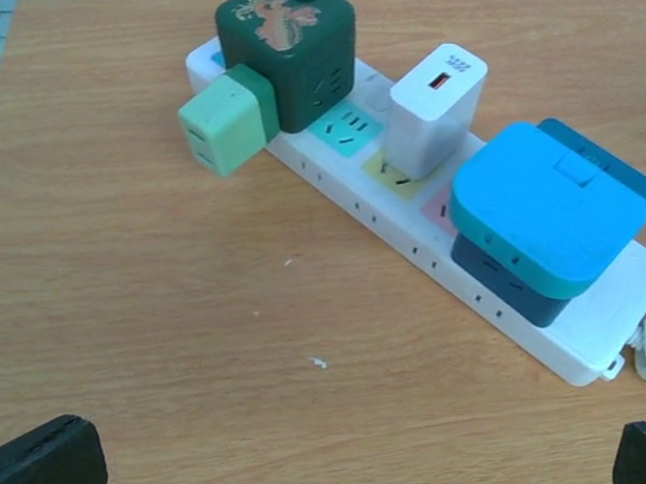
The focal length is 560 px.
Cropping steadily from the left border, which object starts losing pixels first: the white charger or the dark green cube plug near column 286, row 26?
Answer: the dark green cube plug
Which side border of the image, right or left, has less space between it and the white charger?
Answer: right
